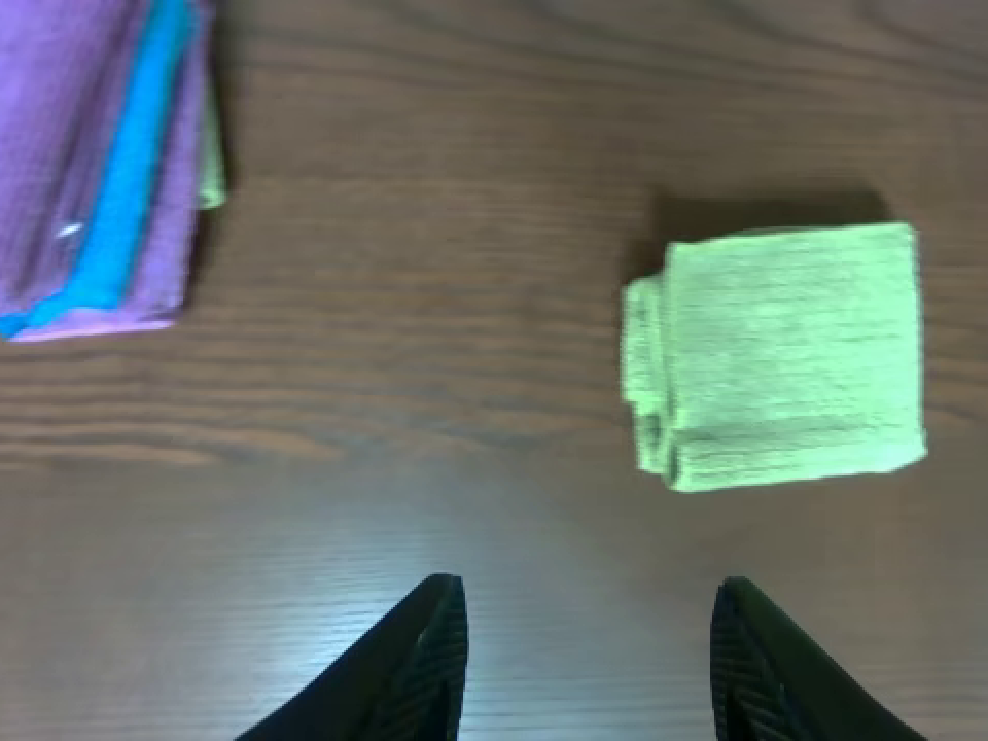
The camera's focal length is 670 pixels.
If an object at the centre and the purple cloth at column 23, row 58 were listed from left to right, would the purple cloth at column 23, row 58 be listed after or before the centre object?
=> Before
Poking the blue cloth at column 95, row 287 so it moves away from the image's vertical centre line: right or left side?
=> Right
